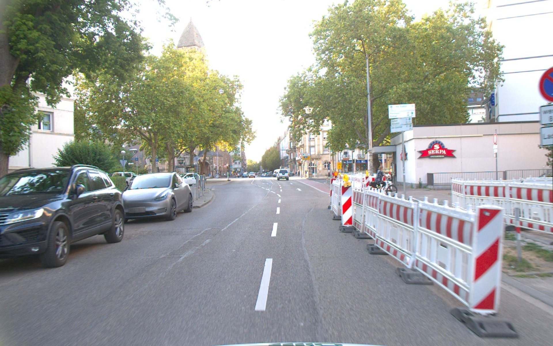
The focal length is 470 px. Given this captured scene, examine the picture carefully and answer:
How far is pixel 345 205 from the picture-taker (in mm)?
12366

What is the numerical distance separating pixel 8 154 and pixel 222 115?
2582 inches

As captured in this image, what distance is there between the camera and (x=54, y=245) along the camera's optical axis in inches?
299

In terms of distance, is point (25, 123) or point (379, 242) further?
point (25, 123)

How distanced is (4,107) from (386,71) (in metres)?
32.5

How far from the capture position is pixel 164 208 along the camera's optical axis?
49.9 feet

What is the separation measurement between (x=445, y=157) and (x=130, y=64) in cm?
2495

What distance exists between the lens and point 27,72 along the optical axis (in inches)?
618

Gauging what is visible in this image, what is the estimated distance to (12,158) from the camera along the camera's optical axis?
14698mm

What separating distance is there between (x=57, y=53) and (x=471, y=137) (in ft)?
93.7

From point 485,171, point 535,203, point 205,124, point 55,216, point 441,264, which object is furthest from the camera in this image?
point 205,124

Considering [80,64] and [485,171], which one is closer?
[80,64]

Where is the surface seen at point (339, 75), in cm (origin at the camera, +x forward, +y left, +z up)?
(4962, -622, 960)

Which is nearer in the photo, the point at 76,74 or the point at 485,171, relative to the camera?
the point at 76,74

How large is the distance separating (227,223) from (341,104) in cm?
3188

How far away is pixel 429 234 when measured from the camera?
665cm

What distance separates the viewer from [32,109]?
55.4 feet

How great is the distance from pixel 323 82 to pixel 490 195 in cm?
3587

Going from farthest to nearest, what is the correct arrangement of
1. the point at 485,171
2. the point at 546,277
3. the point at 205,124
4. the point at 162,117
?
the point at 205,124, the point at 162,117, the point at 485,171, the point at 546,277

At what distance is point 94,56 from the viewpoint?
683 inches

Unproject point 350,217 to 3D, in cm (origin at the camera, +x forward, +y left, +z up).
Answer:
(1239, -186, -120)

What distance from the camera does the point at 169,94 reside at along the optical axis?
182 feet

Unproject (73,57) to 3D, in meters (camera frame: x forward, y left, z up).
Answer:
(16.89, 7.56, 3.91)
